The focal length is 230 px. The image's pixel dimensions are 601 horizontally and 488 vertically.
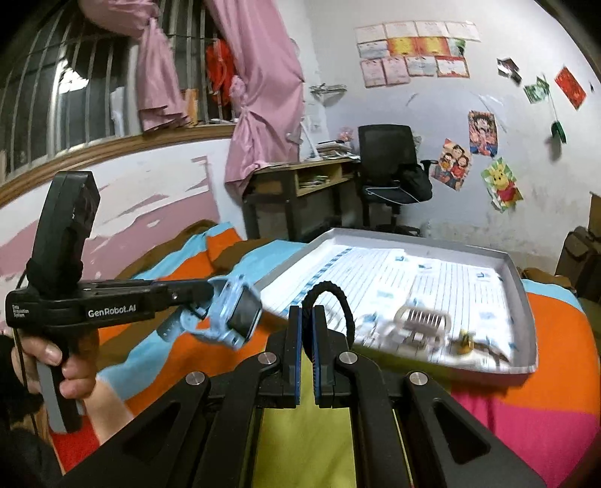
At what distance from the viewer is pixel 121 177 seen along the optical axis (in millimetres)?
694

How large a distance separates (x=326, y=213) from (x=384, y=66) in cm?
152.7

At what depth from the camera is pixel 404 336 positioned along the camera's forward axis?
0.198m

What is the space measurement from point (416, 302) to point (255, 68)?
5.054 ft

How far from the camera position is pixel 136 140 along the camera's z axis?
0.705 metres

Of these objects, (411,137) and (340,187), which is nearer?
(411,137)

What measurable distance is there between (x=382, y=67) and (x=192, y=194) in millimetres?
1870

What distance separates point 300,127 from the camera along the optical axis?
4.928ft

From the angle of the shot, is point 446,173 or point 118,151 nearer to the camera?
point 118,151

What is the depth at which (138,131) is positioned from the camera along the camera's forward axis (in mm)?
703

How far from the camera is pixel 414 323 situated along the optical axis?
20.6 cm

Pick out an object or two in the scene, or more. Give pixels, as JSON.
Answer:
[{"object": "tray", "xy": [518, 285]}, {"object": "black bracelet", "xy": [334, 296]}]

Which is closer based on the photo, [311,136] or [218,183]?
[218,183]

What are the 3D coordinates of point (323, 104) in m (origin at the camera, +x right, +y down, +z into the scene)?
(0.196, -1.437, 1.889)

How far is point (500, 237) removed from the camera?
1.441m

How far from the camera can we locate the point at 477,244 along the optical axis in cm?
159.9

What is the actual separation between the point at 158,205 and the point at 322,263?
33.88 inches

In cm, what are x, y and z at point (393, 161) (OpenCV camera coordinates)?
(68.8, -69.9, 156.7)
